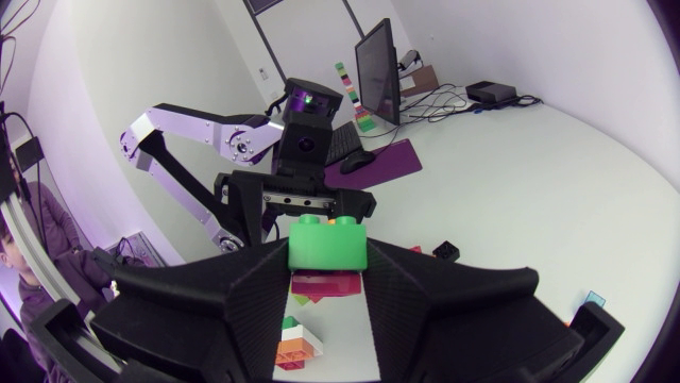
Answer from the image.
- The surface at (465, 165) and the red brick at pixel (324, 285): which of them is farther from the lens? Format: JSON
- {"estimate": "surface at (465, 165)"}
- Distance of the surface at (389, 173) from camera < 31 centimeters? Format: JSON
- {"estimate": false}
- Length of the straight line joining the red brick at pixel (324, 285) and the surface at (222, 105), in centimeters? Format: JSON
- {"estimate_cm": 208.7}
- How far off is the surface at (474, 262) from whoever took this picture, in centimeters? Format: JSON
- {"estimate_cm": 30.2}
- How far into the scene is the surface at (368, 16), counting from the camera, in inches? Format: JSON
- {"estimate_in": 81.0}
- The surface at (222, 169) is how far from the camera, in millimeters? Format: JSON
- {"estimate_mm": 1632}
